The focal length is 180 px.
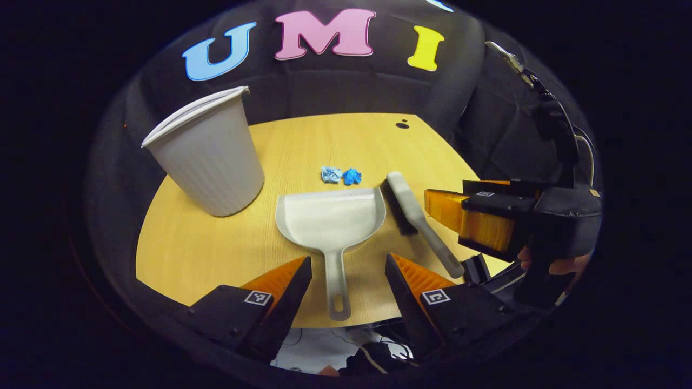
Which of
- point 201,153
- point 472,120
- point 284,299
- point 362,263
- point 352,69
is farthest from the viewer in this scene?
point 472,120

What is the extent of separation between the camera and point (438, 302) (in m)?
0.062

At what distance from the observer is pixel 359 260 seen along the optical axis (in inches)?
8.47

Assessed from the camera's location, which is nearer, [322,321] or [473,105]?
[322,321]

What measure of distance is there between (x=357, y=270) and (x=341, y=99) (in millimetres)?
585

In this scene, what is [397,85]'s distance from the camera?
47.4 cm

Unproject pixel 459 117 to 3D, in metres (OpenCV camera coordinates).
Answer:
(0.554, -0.436, 0.617)

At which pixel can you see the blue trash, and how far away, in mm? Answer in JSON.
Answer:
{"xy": [352, 176], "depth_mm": 288}

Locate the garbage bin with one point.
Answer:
(208, 156)

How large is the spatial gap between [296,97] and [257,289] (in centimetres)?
60.9

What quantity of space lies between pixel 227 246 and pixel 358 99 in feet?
2.022

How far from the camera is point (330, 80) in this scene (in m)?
0.440

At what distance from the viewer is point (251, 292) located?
70 mm

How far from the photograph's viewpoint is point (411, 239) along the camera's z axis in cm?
23.3

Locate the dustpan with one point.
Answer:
(331, 216)

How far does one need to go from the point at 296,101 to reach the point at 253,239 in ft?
1.707

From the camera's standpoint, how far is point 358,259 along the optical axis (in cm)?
21.6

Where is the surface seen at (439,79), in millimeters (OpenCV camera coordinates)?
(367, -520, 444)

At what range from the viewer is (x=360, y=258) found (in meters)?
0.217

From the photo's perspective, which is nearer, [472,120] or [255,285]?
[255,285]
